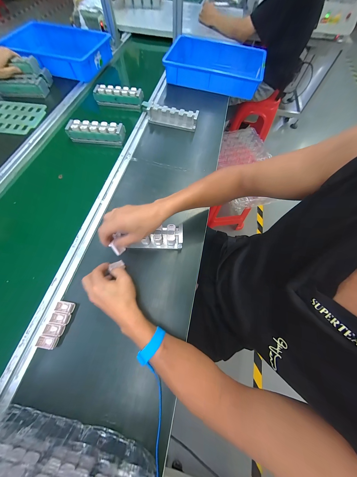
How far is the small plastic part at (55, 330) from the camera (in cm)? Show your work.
Endpoints: (44, 328), (63, 332)
Actual size ≈ 4.1 cm
Size in the image = √((63 − 44)² + (332 − 328)²) = 19 px
Focal length ≈ 150 px
Distance from the camera = focal length × actual size ÷ size in the image = 150 × 4.1 ÷ 19 = 32.4 cm
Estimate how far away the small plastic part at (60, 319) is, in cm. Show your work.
Endpoints: (50, 317), (69, 321)
Actual size ≈ 4.1 cm
Size in the image = √((69 − 50)² + (321 − 317)²) = 19 px
Distance from the camera = focal length × actual size ÷ size in the image = 150 × 4.1 ÷ 19 = 32.4 cm
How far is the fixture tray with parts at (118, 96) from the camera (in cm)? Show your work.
Endpoints: (92, 94), (143, 99)
Actual size ≈ 21.6 cm
Size in the image = √((143 − 92)² + (99 − 94)²) = 51 px
Distance from the camera = focal length × actual size ÷ size in the image = 150 × 21.6 ÷ 51 = 63.5 cm
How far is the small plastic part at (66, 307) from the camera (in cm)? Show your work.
Endpoints: (56, 305), (74, 308)
Actual size ≈ 4.2 cm
Size in the image = √((74 − 56)² + (308 − 305)²) = 18 px
Distance from the camera = focal length × actual size ÷ size in the image = 150 × 4.2 ÷ 18 = 35.0 cm
